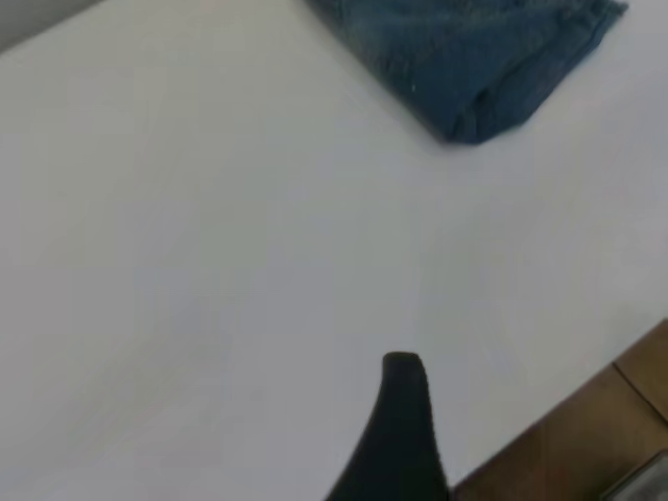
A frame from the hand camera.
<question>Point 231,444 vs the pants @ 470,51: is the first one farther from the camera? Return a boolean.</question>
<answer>false</answer>
